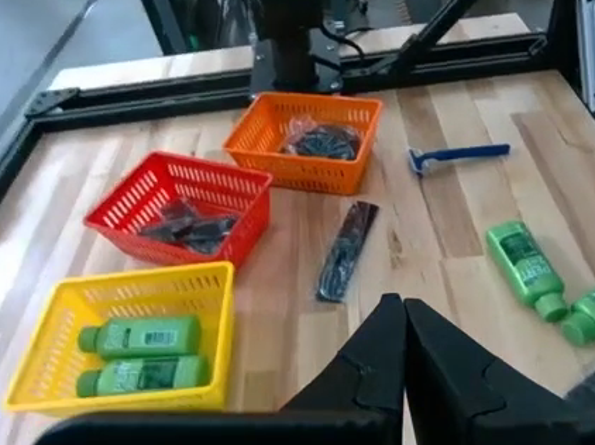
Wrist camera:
Question: After spinning the image half a turn, is the green mini bottle seen at <536, 285> on the left-hand side?
Answer: yes

Question: To drop the yellow basket seen at <176, 290> out of the shot soonest, which way should the camera pan, right or left?
Answer: right

